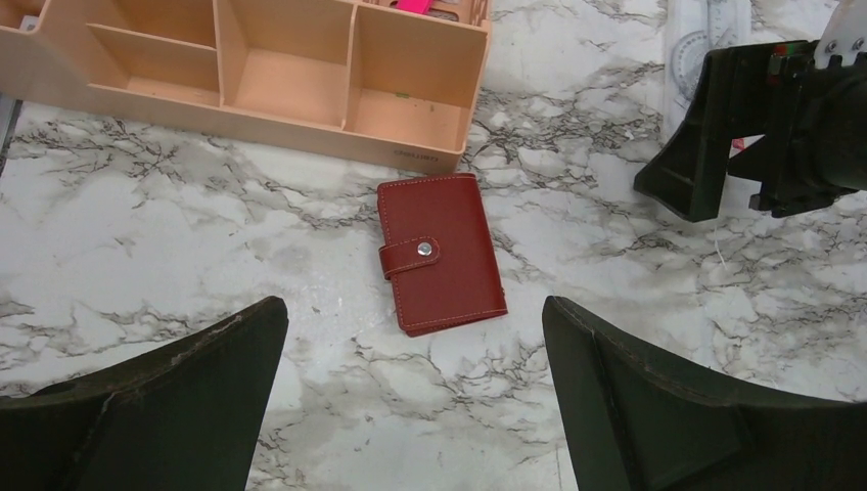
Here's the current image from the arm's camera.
need to line the fingers up with the peach desk organiser located at (290, 89), which way, left or right? -> Left.
Along the approach axis, how far is the peach desk organiser located at (290, 89) ahead of the jaws? Give it in cm. Round it. Don't use digits. -> Twenty-one centimetres.
